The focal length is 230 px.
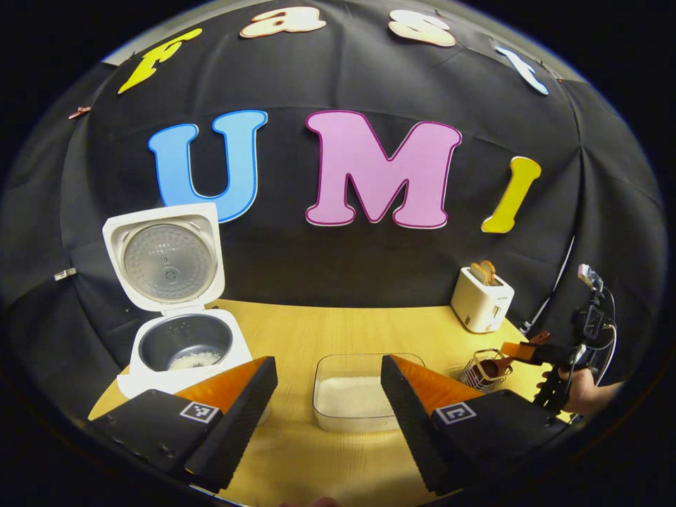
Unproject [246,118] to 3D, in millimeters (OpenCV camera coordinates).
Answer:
(-204, -350, 396)

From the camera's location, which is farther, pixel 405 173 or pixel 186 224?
pixel 405 173

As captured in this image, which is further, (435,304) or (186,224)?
(435,304)

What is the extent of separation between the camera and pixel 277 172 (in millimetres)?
476

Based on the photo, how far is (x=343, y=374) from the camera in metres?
0.408

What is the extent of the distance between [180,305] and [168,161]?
0.417m

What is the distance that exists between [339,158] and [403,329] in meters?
0.570

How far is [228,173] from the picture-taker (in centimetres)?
46.2

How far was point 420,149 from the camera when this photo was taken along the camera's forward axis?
447mm

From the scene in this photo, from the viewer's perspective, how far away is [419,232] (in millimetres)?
575

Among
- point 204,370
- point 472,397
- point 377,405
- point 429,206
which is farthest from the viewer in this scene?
point 429,206

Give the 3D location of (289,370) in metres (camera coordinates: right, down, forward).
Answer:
(-0.116, 0.321, 0.473)

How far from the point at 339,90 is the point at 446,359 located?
0.784 metres

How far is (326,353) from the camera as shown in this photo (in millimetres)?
539

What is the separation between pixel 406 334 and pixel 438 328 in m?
0.116

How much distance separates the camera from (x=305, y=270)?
0.635 m

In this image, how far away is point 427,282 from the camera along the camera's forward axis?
677 millimetres

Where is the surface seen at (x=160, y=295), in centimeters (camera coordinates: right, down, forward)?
(-39.4, 10.2, 37.9)

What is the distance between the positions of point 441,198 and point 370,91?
0.341 metres

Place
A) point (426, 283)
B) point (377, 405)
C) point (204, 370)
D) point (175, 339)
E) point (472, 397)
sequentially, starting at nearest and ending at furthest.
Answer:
point (472, 397) → point (204, 370) → point (377, 405) → point (175, 339) → point (426, 283)

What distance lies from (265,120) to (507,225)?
74.6cm

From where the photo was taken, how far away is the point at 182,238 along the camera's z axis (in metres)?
0.364
